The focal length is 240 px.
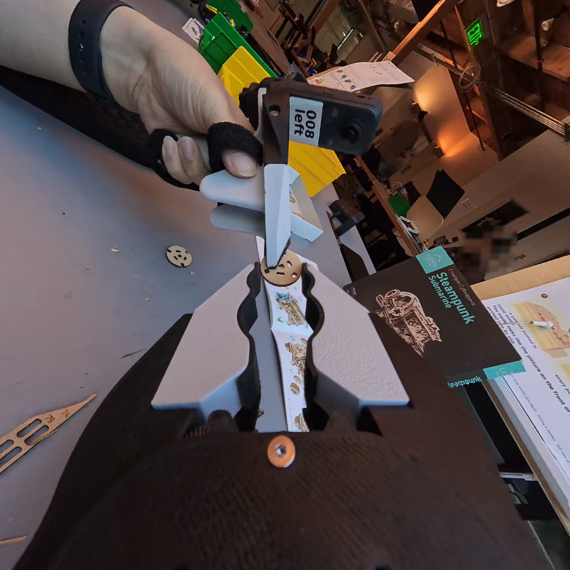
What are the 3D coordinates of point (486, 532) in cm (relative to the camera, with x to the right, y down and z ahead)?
(3.4, 4.2, 4.0)

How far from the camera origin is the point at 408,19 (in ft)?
15.059

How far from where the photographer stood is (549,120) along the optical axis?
3.630 metres

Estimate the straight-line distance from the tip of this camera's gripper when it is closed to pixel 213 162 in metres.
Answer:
0.085

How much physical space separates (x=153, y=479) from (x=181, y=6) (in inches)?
47.26

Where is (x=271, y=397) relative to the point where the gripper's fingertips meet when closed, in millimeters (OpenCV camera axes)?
(-11, 120, 75)

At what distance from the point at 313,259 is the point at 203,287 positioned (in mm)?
254

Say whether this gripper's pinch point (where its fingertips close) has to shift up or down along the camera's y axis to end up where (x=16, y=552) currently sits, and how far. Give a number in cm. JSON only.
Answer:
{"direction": "down", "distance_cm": 12.7}

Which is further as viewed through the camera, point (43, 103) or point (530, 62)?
point (530, 62)

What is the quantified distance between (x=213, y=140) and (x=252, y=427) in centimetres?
21.8

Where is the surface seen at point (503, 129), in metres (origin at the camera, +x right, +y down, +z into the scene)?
(4.113, -2.929, 4.499)

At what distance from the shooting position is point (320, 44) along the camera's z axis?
16.335 ft

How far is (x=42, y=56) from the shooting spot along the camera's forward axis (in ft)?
0.590

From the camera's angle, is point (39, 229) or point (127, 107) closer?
point (39, 229)

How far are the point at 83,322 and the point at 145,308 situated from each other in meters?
0.040

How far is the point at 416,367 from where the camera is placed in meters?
0.073

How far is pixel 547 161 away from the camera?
369.6 centimetres

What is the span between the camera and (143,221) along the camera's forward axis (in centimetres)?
23.2

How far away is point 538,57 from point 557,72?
368 mm

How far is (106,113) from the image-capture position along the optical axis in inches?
9.73

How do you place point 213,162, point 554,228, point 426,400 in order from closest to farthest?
point 426,400 → point 213,162 → point 554,228

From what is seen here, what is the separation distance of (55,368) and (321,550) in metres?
0.171

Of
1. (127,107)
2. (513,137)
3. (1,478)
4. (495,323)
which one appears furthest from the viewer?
(513,137)

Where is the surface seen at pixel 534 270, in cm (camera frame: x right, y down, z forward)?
(37.3, -2.1, 35.7)

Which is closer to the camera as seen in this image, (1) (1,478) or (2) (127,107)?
(1) (1,478)

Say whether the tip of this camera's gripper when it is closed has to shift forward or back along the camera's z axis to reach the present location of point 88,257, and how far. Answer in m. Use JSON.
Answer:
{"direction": "forward", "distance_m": 0.028}

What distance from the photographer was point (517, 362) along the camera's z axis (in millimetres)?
271
